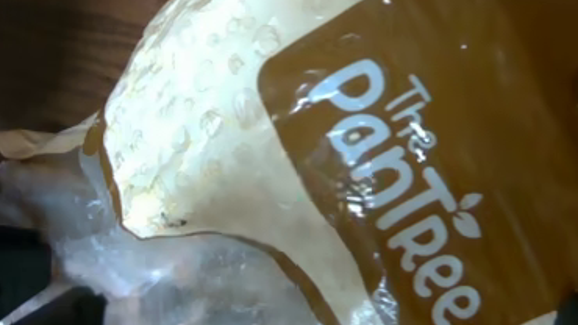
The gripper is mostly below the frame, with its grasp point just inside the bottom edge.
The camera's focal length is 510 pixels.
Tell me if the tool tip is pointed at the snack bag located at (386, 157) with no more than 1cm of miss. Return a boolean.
False

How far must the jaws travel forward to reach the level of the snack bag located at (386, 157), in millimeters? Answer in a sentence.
Along where the gripper points, the separation between its tips and the snack bag located at (386, 157) is 15mm.

